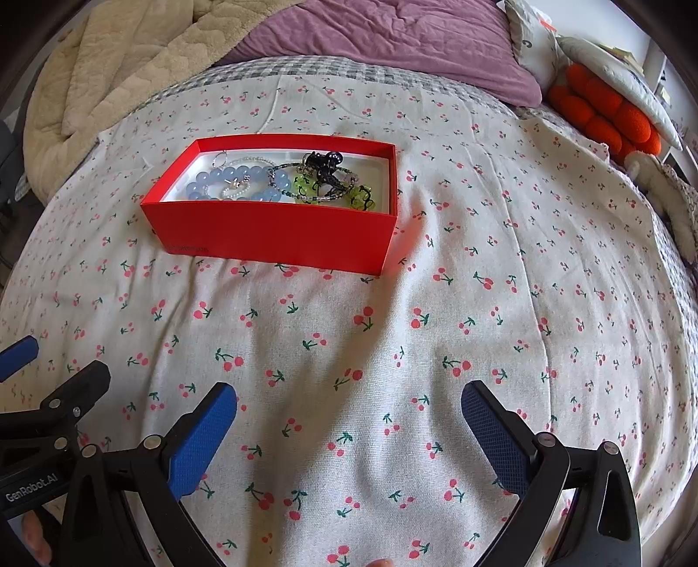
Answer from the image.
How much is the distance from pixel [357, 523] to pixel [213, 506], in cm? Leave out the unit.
8.4

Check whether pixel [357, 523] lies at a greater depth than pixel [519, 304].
nope

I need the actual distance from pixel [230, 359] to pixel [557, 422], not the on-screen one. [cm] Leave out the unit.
23.5

